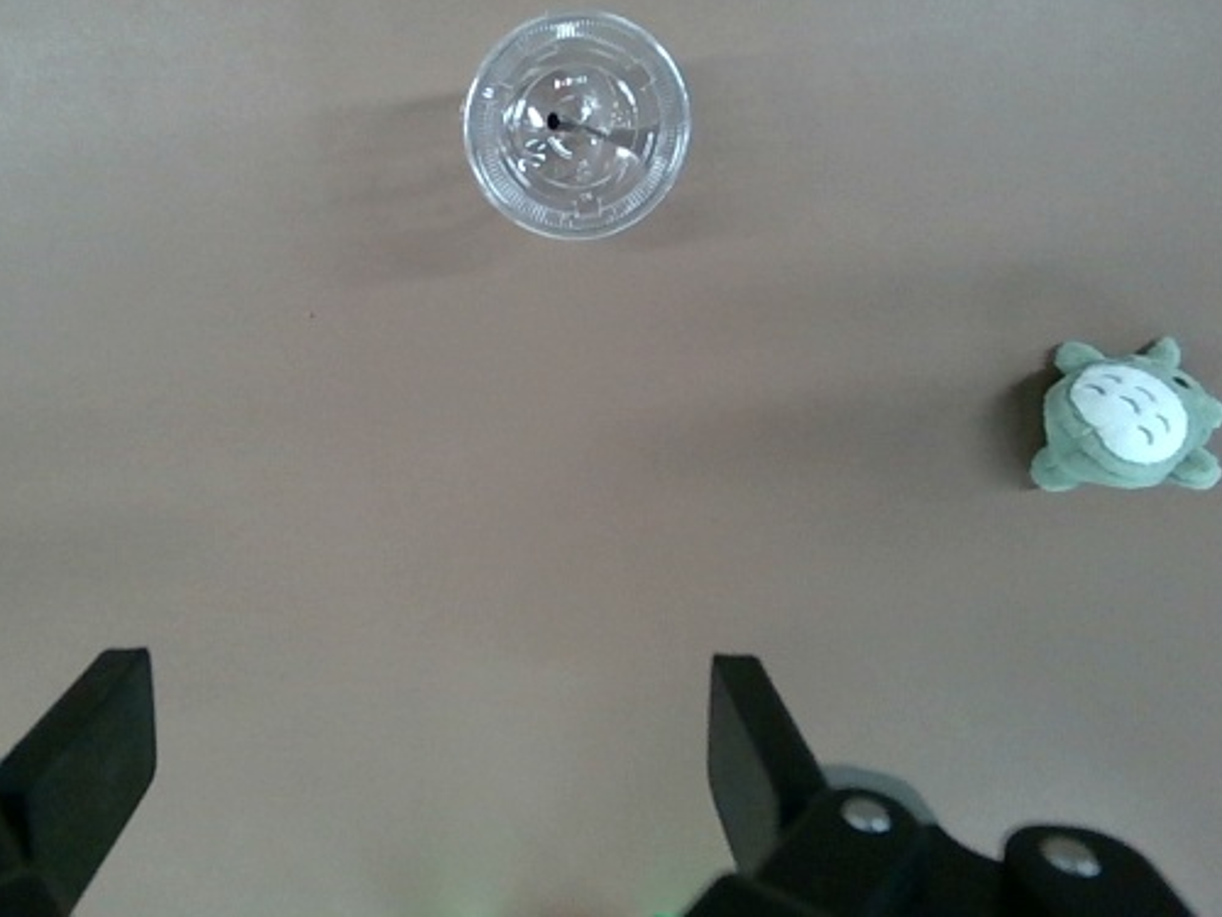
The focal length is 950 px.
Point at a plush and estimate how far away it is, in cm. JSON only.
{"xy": [1130, 421], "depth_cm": 53.2}
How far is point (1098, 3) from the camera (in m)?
0.54
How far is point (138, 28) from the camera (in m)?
0.53
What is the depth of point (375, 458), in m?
0.59
